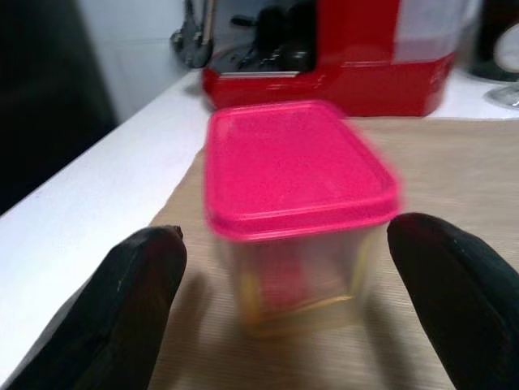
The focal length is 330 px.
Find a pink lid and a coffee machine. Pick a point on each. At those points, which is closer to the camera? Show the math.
Pink lid: pixel (290, 172), depth: about 12.4 cm
Coffee machine: pixel (377, 57), depth: about 29.4 cm
Depths: 12.4 < 29.4
Closer to the camera: pink lid
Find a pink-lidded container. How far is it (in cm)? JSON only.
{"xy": [302, 197], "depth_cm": 11.0}
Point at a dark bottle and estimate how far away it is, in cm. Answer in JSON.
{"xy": [495, 61], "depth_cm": 38.1}
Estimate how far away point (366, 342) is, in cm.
13.4
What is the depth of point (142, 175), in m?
0.271
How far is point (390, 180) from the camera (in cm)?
12.4
